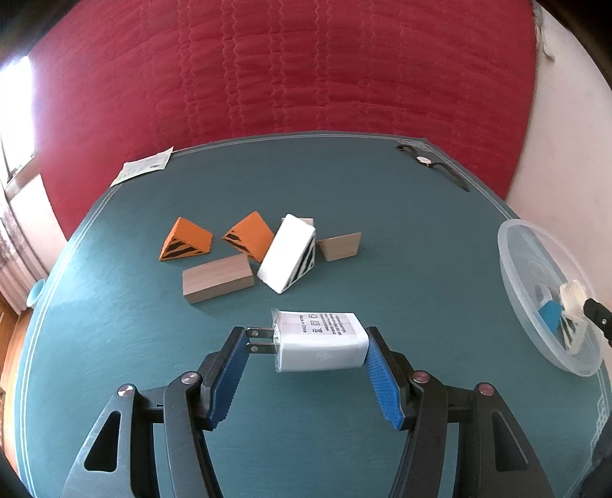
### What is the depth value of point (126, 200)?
About 30.2 cm from the camera.

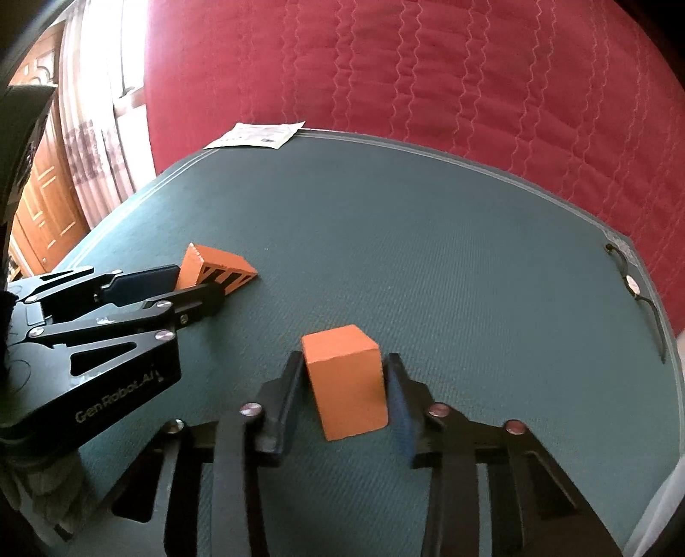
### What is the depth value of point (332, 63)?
About 30.4 cm from the camera.

